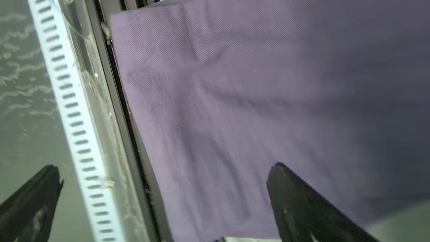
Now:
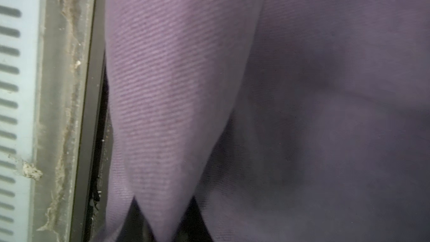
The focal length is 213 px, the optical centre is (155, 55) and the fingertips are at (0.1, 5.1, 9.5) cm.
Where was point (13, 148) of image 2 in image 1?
[96, 175]
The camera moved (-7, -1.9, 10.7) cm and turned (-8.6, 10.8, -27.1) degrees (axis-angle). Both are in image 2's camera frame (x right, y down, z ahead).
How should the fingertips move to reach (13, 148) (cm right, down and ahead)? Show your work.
Same point in image 1: (96, 175)
Lens distortion: small, but non-square pixels can throw off triangulation
Estimated depth: about 14.3 cm
Right of the camera: about -9.6 cm
Down from the camera: about 5.9 cm
Offset = (right, down, depth) - fingertips = (-9.6, 5.9, 14.3) - (0.1, 5.1, 9.5) = (-9.7, 0.8, 4.8) cm
Between the fingers? no
